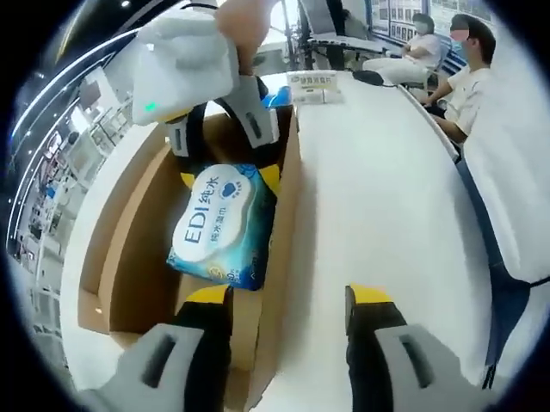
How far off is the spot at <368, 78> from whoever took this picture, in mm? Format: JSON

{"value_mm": 381}

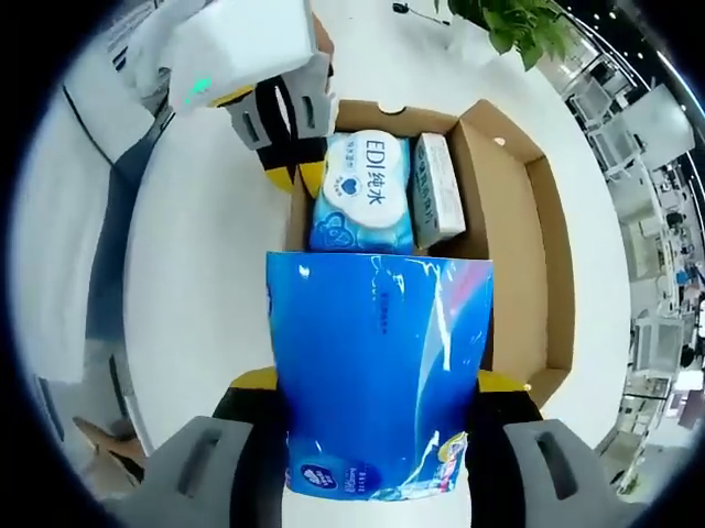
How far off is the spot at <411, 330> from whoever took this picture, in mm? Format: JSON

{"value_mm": 79}

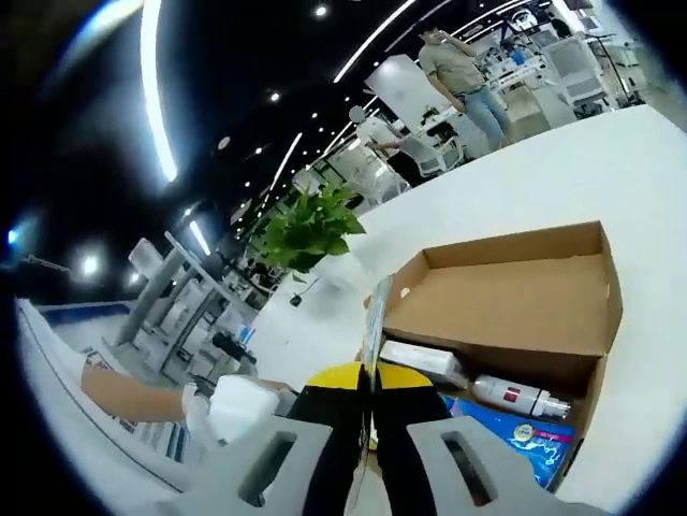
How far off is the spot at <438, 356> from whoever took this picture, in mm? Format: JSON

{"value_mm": 235}

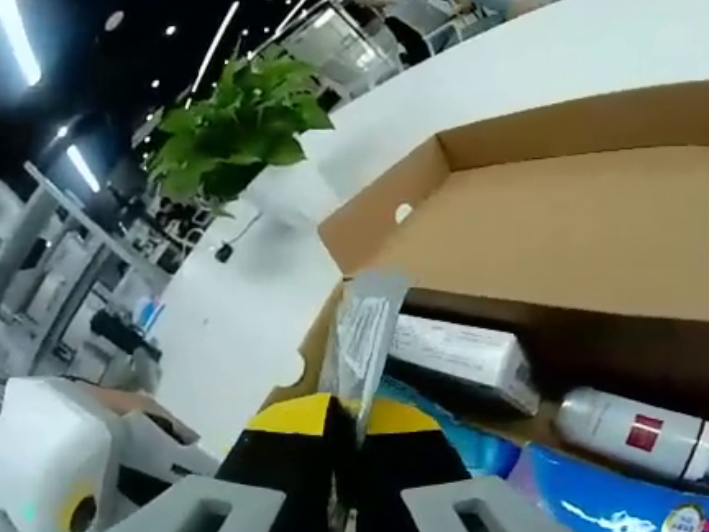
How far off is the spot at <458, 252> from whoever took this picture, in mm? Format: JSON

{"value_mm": 188}

